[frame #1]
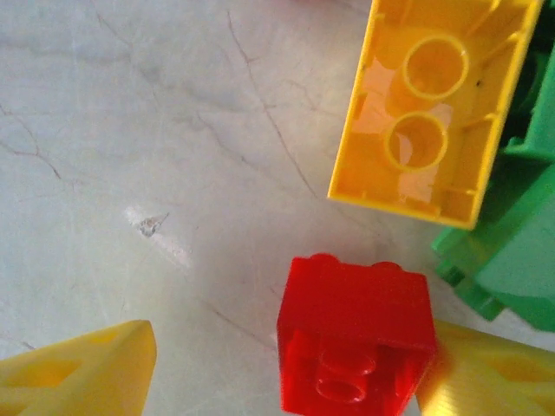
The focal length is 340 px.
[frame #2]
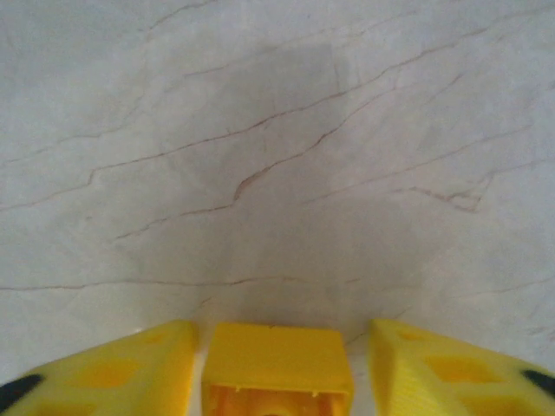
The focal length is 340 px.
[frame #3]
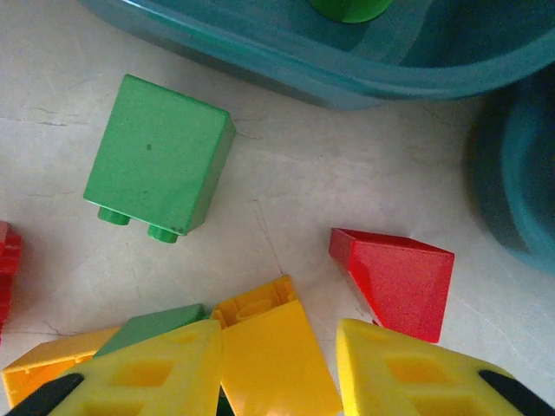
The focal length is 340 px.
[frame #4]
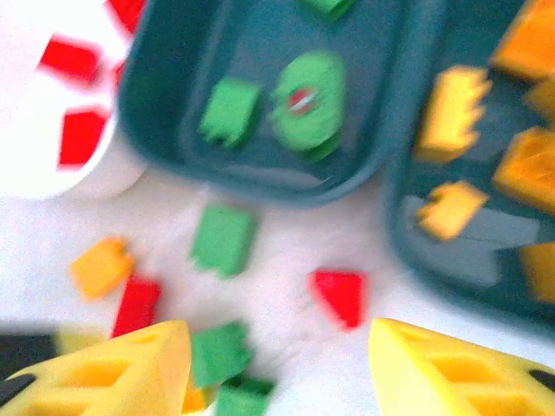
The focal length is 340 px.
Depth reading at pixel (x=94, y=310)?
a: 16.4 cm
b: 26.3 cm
b: 26.3 cm
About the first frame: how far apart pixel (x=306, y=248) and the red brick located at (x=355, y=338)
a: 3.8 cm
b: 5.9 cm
a: 3.8 cm
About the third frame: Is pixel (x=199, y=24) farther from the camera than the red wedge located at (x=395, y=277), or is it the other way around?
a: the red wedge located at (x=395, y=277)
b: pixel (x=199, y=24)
a: the red wedge located at (x=395, y=277)
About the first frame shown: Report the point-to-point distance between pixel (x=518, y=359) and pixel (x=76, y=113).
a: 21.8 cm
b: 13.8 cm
b: 13.8 cm
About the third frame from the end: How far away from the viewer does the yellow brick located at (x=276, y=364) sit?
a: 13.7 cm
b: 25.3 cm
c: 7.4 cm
c: 7.4 cm
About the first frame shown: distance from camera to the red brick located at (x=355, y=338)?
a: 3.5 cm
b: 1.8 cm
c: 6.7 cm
c: 6.7 cm
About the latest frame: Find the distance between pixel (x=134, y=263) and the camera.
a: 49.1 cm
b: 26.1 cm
b: 26.1 cm
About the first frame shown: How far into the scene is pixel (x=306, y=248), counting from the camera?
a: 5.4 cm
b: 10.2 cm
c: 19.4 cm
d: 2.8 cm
b: 10.2 cm
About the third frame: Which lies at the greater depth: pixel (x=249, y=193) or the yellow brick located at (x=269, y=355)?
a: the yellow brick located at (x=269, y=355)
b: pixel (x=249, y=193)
b: pixel (x=249, y=193)
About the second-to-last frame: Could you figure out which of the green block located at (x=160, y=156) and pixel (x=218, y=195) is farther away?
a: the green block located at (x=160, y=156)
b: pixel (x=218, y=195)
b: pixel (x=218, y=195)
